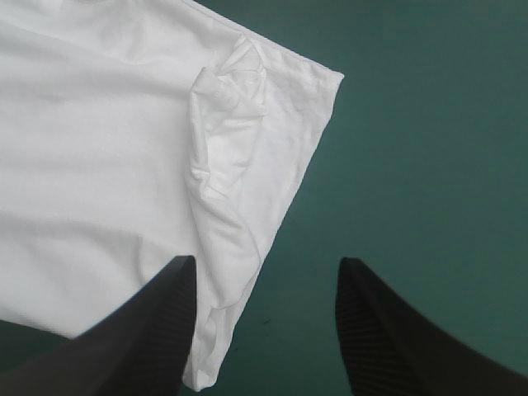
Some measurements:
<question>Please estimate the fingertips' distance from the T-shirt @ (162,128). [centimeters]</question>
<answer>Distance is 24.3 centimeters.</answer>
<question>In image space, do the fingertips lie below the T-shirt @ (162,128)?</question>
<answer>Yes.</answer>
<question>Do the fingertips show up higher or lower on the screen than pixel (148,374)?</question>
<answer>In the image, the fingertips appear higher than pixel (148,374).</answer>
